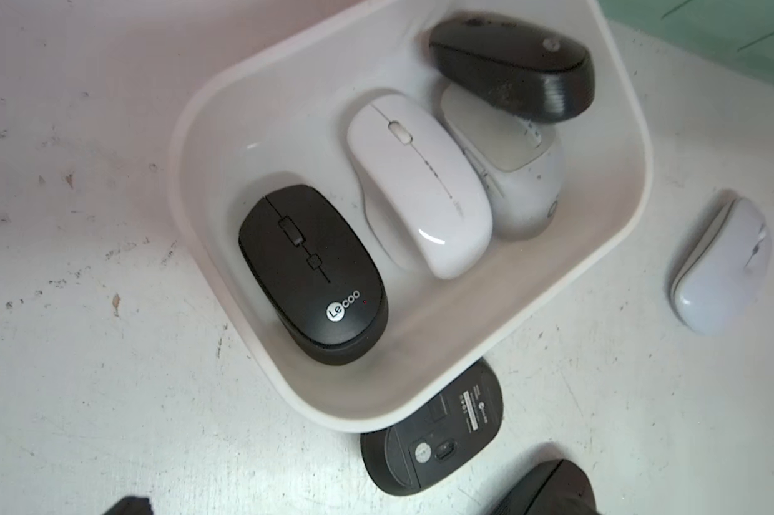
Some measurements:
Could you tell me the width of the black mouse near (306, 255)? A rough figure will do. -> Roughly 6 centimetres.
